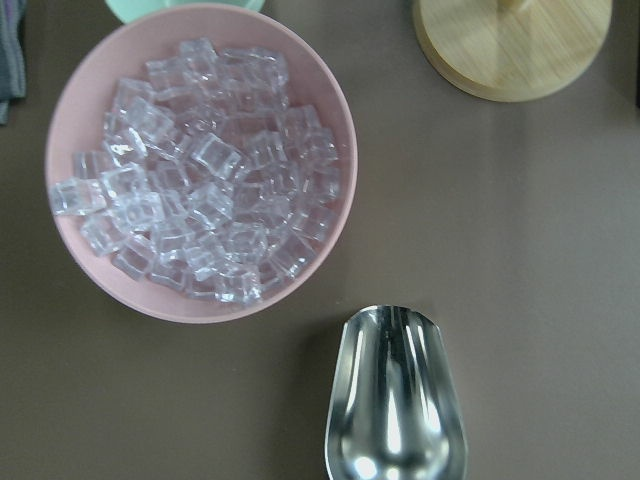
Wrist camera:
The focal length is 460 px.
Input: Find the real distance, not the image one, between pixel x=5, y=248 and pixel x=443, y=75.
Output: That's roughly 39.6 centimeters.
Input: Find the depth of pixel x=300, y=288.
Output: Depth: 36.9 centimeters.
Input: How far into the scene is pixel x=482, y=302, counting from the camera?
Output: The camera is 35.7 centimeters from pixel x=482, y=302.
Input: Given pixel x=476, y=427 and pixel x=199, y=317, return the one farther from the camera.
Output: Pixel x=476, y=427 sits farther back.
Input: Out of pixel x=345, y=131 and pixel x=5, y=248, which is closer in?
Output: The nearer one is pixel x=345, y=131.
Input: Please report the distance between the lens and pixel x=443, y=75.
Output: 36.6 centimeters from the camera.
